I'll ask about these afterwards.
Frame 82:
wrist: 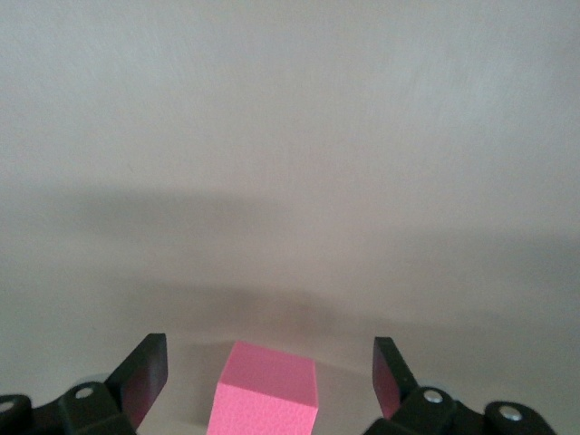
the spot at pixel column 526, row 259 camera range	230 millimetres
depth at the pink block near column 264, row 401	198 millimetres
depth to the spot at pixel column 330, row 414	266 millimetres
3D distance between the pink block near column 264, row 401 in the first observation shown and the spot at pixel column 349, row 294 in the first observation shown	88 millimetres
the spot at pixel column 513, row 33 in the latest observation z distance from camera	201 millimetres
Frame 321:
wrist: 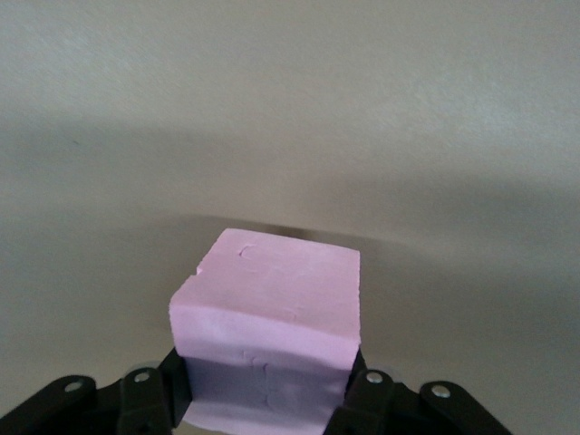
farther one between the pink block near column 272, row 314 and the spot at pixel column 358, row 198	the spot at pixel column 358, row 198
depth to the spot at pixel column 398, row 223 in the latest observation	208 millimetres
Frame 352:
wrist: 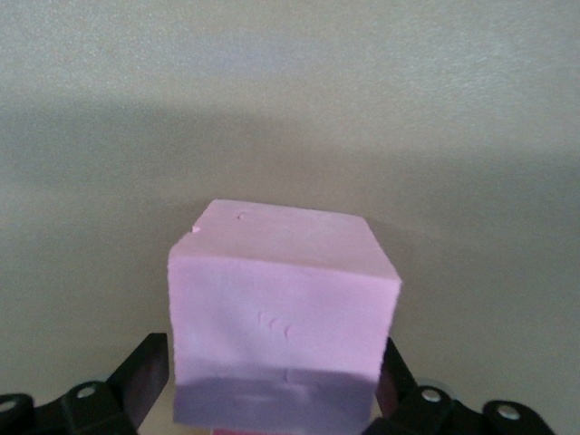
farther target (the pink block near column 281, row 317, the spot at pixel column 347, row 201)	the spot at pixel column 347, row 201
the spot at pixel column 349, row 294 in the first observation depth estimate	243 millimetres
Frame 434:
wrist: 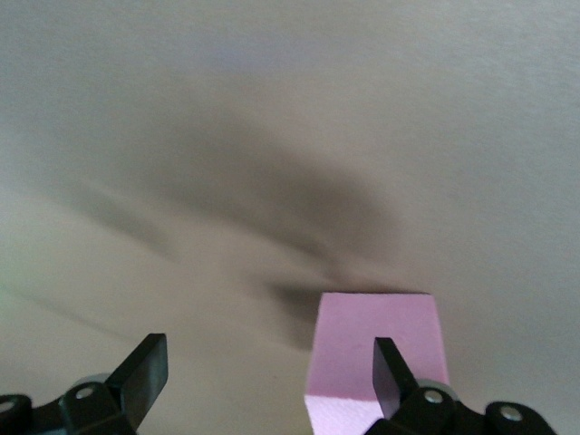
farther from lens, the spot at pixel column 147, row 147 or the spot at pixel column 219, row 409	the spot at pixel column 219, row 409
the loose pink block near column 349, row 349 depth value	163 millimetres
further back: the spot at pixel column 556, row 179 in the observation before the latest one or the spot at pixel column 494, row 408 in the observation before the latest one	the spot at pixel column 556, row 179 in the observation before the latest one
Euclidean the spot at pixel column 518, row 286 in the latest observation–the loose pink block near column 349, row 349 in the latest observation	89 millimetres
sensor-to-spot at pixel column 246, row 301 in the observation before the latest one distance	98 millimetres
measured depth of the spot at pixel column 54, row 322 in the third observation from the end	221 millimetres
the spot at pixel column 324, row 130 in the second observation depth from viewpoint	194 millimetres
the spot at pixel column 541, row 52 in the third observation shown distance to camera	127 millimetres
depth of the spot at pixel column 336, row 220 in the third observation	138 millimetres
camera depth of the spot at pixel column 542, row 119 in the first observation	210 millimetres
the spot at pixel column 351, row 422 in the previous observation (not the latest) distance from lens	112 millimetres
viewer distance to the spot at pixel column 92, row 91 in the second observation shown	188 millimetres
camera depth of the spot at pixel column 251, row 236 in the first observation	238 millimetres
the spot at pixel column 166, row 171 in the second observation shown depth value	199 millimetres
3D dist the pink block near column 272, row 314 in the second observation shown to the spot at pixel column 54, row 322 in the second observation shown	185 millimetres
